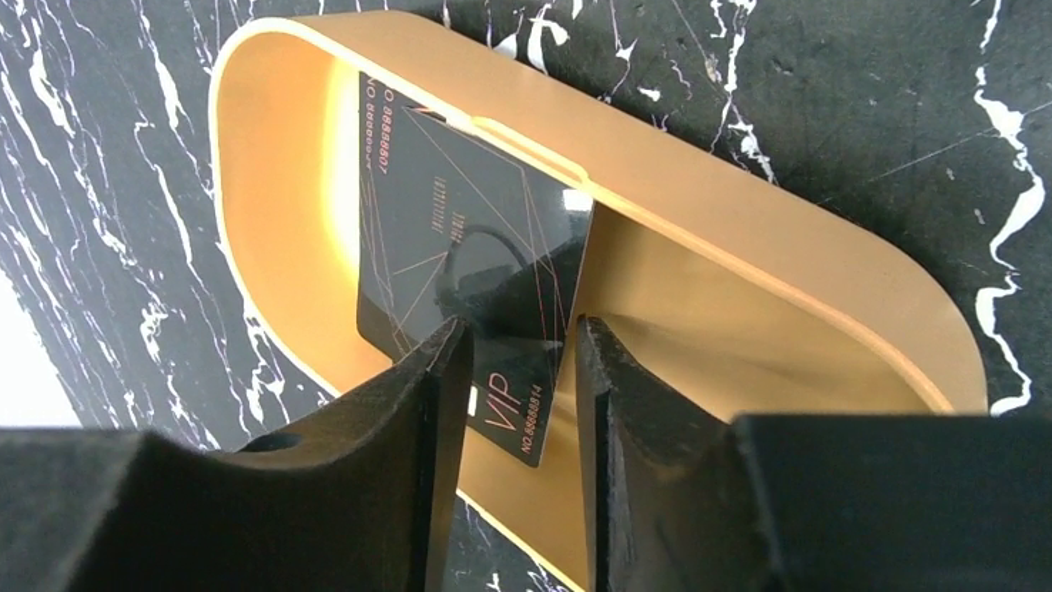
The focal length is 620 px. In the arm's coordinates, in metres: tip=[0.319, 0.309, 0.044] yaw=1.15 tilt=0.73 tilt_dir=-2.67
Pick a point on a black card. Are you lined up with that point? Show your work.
Black card: at (473, 221)
Where the gripper would land if lowered vertically: (520, 329)
Gap right in the picture ≈ -0.011 m
Gap up in the picture ≈ 0.026 m
Picture right, in the arm's axes = (cos(yaw), sin(yaw)) = (cos(1.15), sin(1.15)) = (0.408, 0.913)
Picture up, in the arm's axes = (-sin(yaw), cos(yaw)) = (-0.913, 0.408)
Move = gap right × picture right + gap up × picture up = -0.011 × (0.408, 0.913) + 0.026 × (-0.913, 0.408) = (-0.028, 0.001) m
Target = tip + move = (0.319, 0.309) + (-0.028, 0.001) = (0.291, 0.310) m
Length of the move = √((-0.028)² + 0.001²) = 0.028 m
Lined up (within 0.02 m)? 0.028 ≥ 0.02, so no
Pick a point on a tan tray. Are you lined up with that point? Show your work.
Tan tray: at (843, 300)
Where the gripper would land if lowered vertically: (520, 329)
Gap right in the picture ≈ 0.069 m
Gap up in the picture ≈ 0.033 m
Picture right, in the arm's axes = (cos(yaw), sin(yaw)) = (cos(1.15), sin(1.15)) = (0.408, 0.913)
Picture up, in the arm's axes = (-sin(yaw), cos(yaw)) = (-0.913, 0.408)
Move = gap right × picture right + gap up × picture up = 0.069 × (0.408, 0.913) + 0.033 × (-0.913, 0.408) = (-0.002, 0.076) m
Target = tip + move = (0.319, 0.309) + (-0.002, 0.076) = (0.317, 0.385) m
Length of the move = √((-0.002)² + 0.076²) = 0.076 m
Lined up (within 0.02 m)? 0.076 ≥ 0.02, so no
